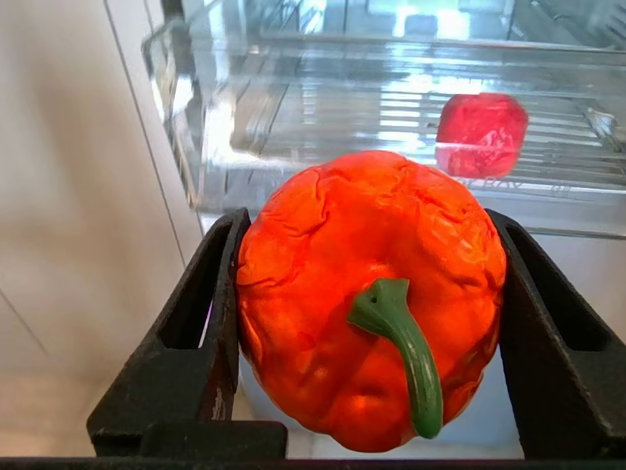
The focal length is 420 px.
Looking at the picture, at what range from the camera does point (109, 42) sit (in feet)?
1.854

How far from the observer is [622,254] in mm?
622

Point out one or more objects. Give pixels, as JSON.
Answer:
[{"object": "orange pepper", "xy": [369, 294]}]

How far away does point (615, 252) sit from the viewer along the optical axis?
62.3cm

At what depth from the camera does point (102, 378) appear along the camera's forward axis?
1176mm

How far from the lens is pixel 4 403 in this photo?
1.155m

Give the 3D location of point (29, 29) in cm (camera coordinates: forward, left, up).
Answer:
(56.9, 37.0, 26.8)

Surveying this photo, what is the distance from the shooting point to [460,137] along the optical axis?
340mm

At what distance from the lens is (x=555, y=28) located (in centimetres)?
53.0

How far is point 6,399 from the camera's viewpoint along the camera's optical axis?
45.82 inches

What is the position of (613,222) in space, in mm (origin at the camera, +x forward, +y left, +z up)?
(363, -267, 11)
